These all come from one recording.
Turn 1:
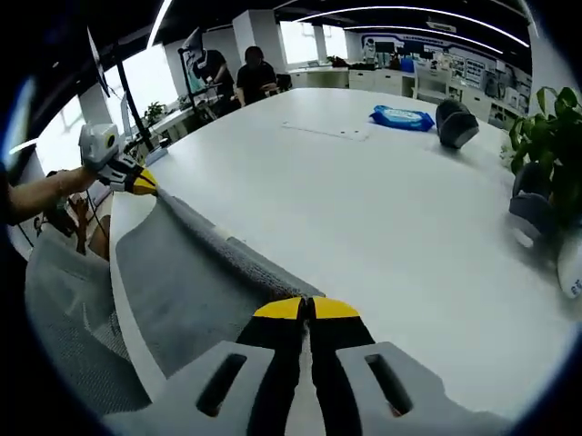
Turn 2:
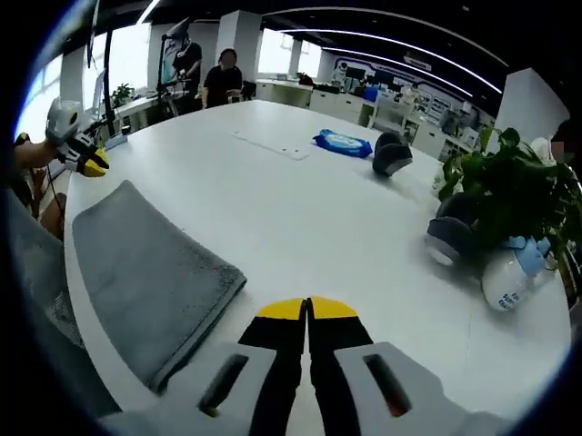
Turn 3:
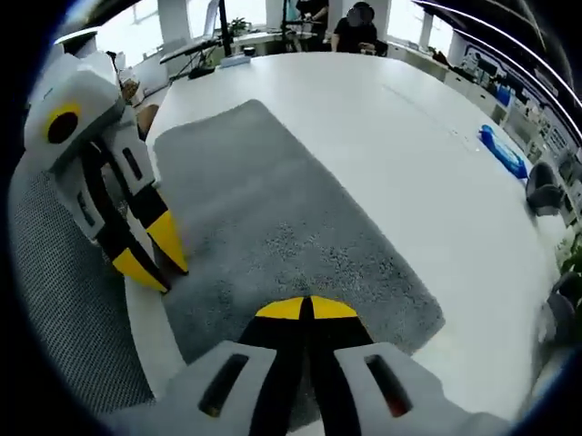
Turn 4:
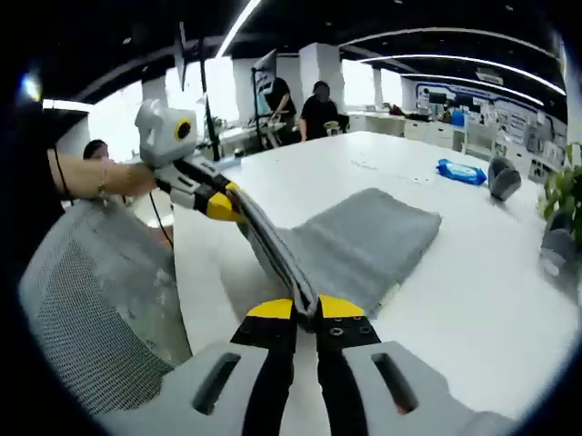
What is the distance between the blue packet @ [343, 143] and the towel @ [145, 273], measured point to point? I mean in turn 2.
Around 56.9 cm.
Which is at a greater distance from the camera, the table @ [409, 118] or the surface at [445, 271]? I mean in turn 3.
It's the table @ [409, 118].
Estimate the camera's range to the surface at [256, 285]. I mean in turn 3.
12.9 cm or so.
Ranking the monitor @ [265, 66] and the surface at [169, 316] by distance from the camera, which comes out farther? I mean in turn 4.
The monitor @ [265, 66] sits farther back.
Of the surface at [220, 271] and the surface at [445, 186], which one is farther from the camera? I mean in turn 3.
I think the surface at [445, 186].
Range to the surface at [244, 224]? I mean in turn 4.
21.9 cm from the camera.
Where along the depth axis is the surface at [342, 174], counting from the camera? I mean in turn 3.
19.8 cm from the camera.
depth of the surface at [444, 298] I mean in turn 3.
Approximately 12.5 cm.
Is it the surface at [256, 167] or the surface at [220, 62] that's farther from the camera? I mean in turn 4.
The surface at [220, 62] is farther.
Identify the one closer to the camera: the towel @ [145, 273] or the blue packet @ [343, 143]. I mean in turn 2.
That would be the towel.
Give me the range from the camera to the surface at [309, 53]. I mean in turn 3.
It's roughly 59.2 cm from the lens.
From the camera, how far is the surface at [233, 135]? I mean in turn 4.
212.3 cm from the camera.
